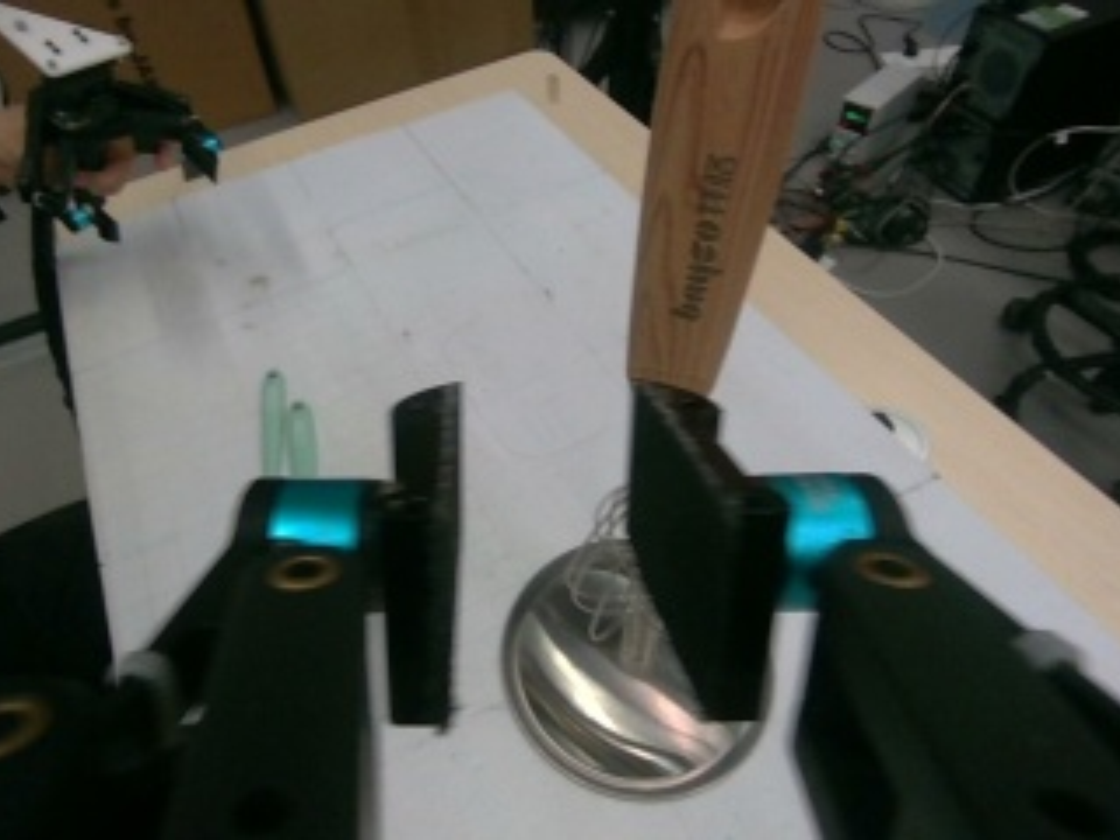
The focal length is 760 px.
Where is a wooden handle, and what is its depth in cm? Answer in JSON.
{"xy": [733, 68], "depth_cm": 11.0}
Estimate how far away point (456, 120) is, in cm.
80.3
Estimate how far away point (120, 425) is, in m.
0.578
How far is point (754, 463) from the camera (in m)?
0.494
